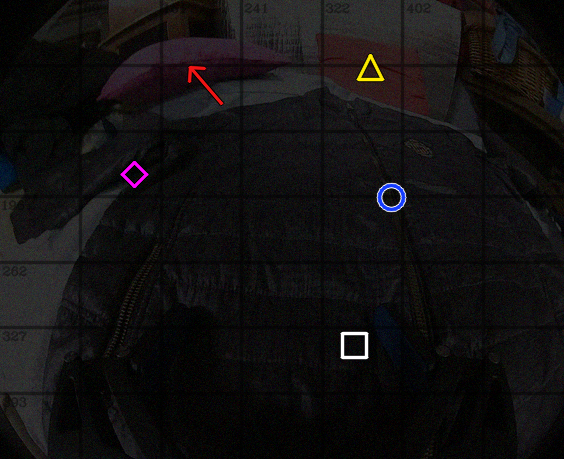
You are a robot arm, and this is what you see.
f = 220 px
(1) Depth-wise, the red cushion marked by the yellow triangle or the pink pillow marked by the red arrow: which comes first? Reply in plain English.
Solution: The pink pillow is in front.
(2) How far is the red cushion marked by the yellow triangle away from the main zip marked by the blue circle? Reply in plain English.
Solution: I get 0.743 m.
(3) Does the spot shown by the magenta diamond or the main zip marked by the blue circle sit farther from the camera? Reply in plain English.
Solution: The spot shown by the magenta diamond sits farther back.
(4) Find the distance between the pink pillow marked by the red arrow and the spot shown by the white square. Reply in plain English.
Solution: They're about 0.505 m apart.
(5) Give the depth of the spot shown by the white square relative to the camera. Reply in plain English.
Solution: About 0.084 m.
